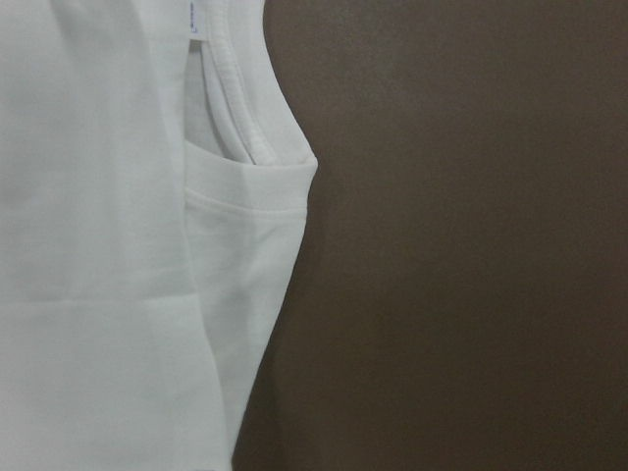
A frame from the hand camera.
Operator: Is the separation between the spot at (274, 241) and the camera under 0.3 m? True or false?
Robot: true
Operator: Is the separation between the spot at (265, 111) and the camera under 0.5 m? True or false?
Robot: true
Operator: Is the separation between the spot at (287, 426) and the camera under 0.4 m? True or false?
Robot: true
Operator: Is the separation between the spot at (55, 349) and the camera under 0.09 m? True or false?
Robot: false
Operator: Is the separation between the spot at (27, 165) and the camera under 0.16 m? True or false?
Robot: false
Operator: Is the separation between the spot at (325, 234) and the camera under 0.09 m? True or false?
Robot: false
